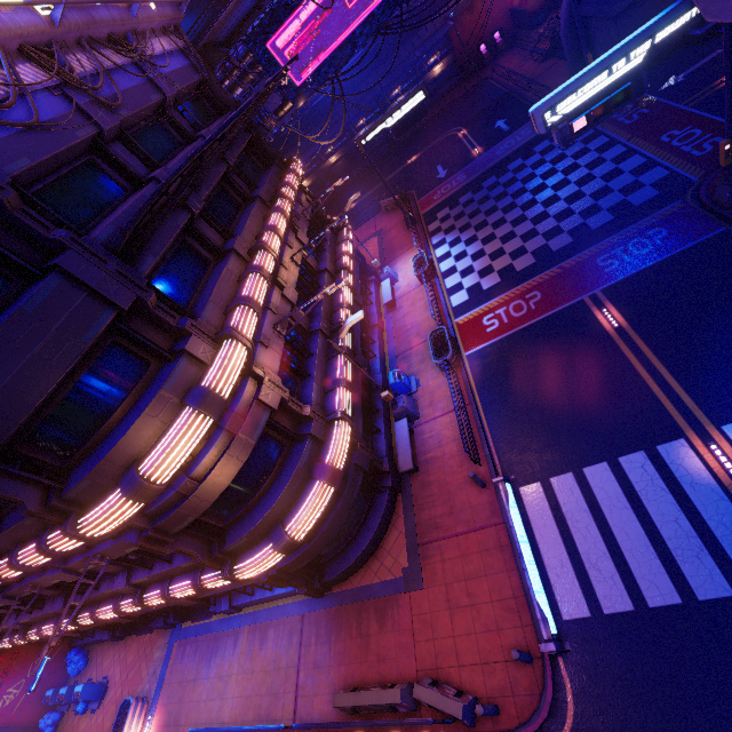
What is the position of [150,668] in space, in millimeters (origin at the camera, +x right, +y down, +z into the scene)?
(-10677, 14981, 18125)

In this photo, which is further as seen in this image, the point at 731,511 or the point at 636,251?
the point at 636,251

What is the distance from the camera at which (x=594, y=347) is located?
13828 mm

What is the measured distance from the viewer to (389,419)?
17797 millimetres

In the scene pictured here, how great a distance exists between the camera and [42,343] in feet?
24.1

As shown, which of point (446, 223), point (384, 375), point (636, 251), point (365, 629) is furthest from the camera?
point (446, 223)

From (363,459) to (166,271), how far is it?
912 centimetres

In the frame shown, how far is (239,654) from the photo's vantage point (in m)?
15.4

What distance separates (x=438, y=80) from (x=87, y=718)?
6006 centimetres

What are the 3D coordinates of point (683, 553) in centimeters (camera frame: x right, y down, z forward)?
(800, 471, 923)

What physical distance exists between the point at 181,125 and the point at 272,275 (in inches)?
279

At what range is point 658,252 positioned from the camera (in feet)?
47.5

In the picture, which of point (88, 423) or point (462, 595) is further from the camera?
point (462, 595)

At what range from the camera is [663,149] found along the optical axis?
17391 millimetres

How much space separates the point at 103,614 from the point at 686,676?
19.3 m

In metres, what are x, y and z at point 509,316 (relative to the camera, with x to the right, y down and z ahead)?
(6.78, -2.35, 17.28)

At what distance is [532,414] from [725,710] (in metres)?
8.26

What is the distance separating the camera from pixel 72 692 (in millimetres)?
19469

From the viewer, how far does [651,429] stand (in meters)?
11.2

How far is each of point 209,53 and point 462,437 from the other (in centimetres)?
2524

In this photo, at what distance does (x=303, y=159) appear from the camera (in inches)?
1673

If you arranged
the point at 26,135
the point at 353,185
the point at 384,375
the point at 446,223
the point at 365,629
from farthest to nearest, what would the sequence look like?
1. the point at 353,185
2. the point at 446,223
3. the point at 384,375
4. the point at 365,629
5. the point at 26,135

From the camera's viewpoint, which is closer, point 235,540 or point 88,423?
point 88,423
